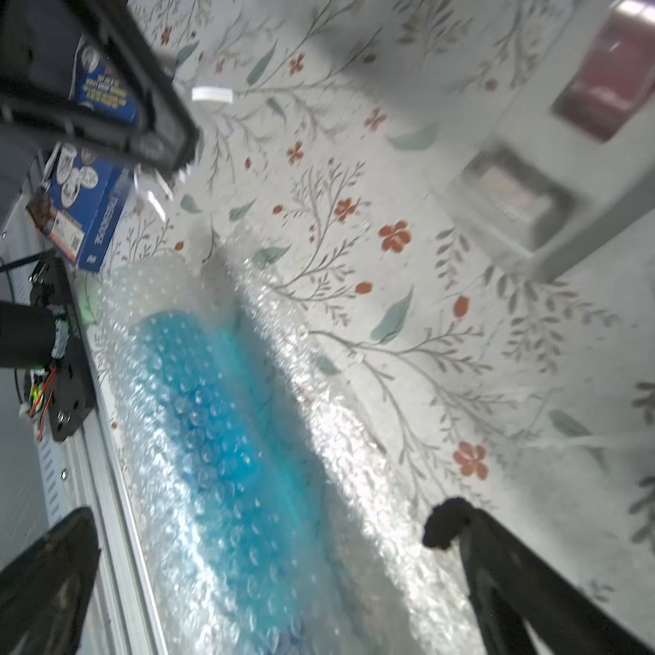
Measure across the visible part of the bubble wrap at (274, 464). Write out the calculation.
Real span ≈ 12.9 cm
Edges: (133, 500), (373, 440)
Span in pixels = sqrt((373 - 133)^2 + (500 - 440)^2) = 247 px
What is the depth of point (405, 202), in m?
0.192
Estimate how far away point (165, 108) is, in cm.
10.5
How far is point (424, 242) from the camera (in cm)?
18.3
